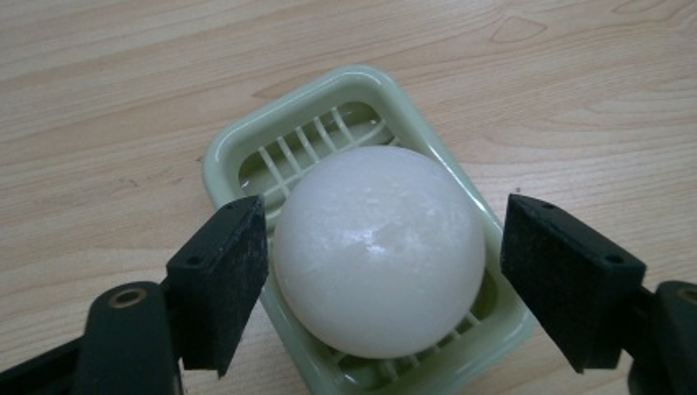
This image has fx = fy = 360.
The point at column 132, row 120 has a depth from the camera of 0.17 meters.
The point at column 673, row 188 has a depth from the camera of 0.16 meters.
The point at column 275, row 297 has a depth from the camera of 0.12 meters.
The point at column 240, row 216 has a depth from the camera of 0.09 meters.
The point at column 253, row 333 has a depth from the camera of 0.15 meters.
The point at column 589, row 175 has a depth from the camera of 0.16 meters.
